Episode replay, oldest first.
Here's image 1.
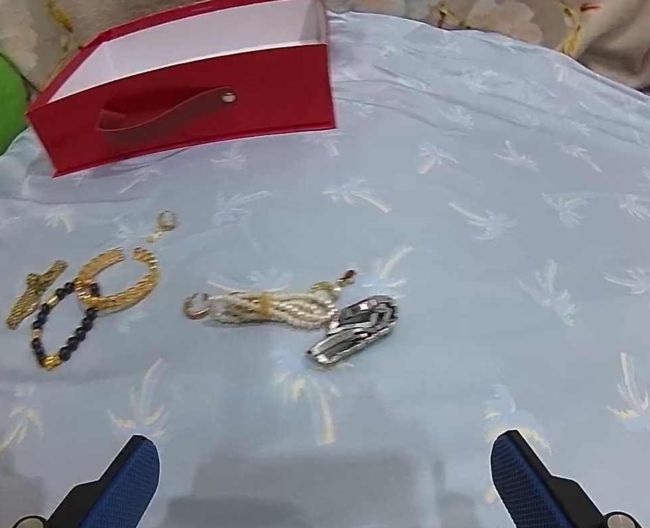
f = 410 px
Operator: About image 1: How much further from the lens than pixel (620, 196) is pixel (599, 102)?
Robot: About 158 millimeters.
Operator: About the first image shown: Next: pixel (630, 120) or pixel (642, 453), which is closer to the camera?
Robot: pixel (642, 453)
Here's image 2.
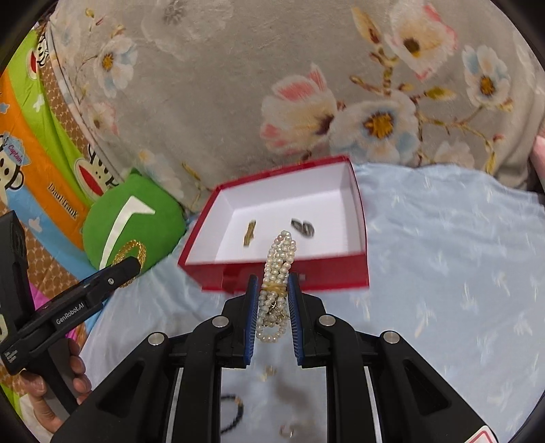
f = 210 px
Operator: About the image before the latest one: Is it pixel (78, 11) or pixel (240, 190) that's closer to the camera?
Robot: Going with pixel (240, 190).
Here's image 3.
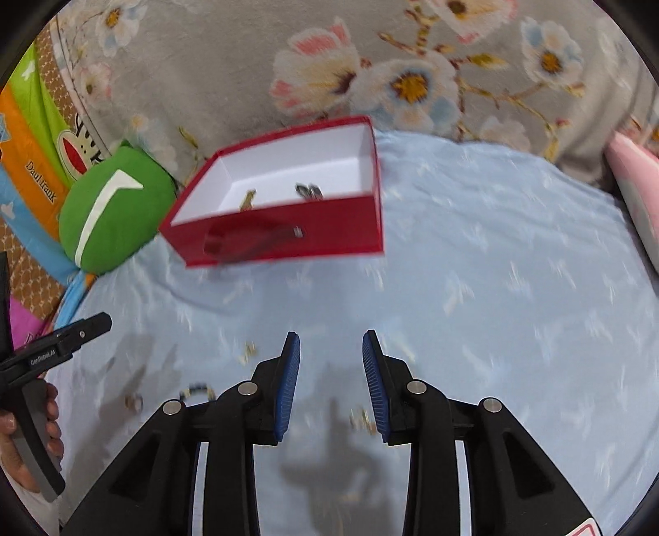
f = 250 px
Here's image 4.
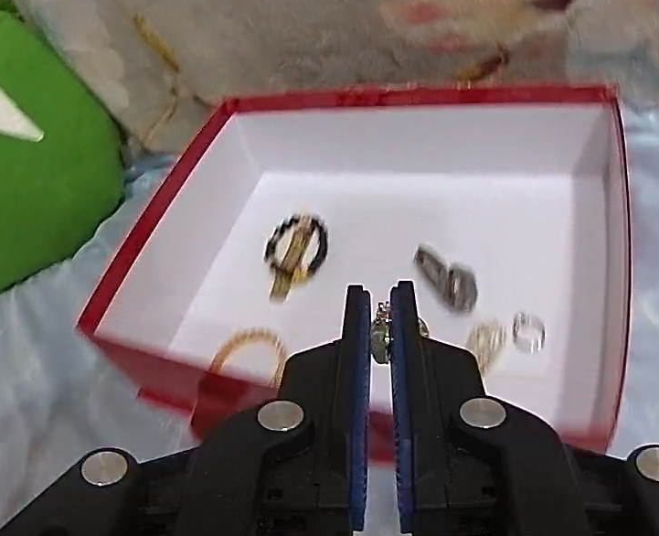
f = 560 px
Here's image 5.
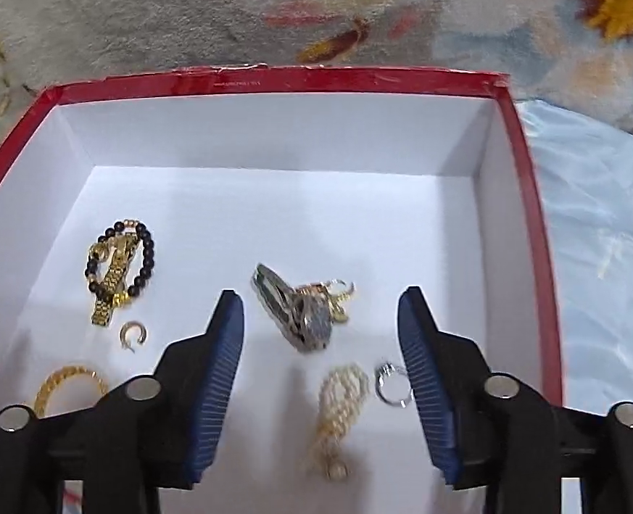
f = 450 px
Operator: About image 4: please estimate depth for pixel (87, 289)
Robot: The camera is 503 millimeters from pixel (87, 289).
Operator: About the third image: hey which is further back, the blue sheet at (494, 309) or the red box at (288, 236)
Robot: The red box is farther.
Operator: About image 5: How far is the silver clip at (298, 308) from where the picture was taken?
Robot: It's about 262 millimeters away.
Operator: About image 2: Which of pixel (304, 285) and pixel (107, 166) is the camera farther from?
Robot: I'd go with pixel (107, 166).
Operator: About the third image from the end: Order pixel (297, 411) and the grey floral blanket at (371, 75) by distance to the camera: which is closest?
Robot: Going with pixel (297, 411).
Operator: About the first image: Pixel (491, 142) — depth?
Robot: The depth is 379 millimeters.
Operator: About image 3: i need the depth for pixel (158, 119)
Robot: 392 millimeters.
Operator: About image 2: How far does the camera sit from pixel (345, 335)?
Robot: The depth is 64 millimeters.
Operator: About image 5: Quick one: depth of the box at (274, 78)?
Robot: About 261 millimeters from the camera.
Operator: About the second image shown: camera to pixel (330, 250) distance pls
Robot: About 374 millimeters.
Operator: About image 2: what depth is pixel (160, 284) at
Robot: 466 millimeters.
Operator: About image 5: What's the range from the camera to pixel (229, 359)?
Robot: The depth is 104 millimeters.
